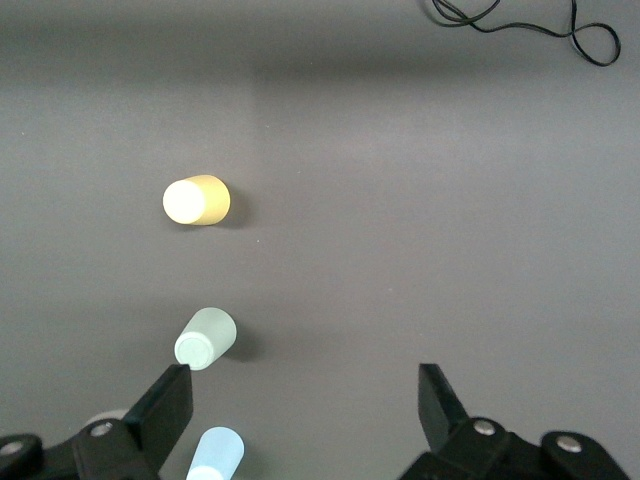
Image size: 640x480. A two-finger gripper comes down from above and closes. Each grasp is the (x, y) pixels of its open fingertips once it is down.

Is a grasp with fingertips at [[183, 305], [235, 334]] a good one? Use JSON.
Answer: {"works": false, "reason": "slips"}

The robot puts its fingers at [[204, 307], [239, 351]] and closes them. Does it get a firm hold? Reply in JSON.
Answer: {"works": false, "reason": "slips"}

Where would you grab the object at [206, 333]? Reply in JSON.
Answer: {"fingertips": [[181, 322], [226, 359]]}

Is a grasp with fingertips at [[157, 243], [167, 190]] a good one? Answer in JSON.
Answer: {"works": false, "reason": "slips"}

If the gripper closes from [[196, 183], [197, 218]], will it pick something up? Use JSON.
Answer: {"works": false, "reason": "too_narrow"}

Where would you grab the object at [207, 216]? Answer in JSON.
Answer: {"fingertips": [[192, 172], [199, 230]]}

